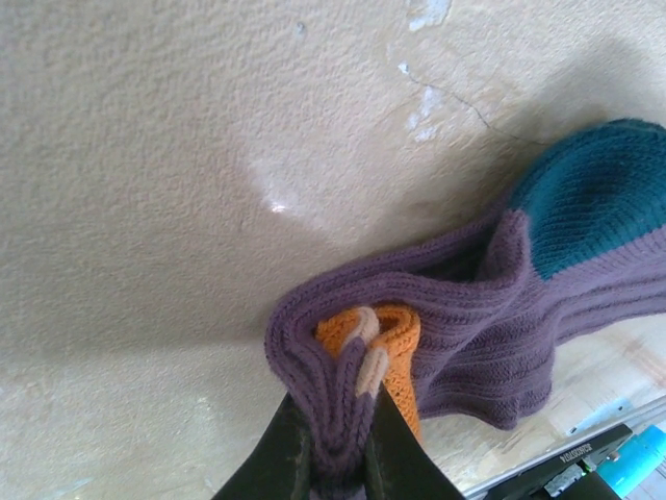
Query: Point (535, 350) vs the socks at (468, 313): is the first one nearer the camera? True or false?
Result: false
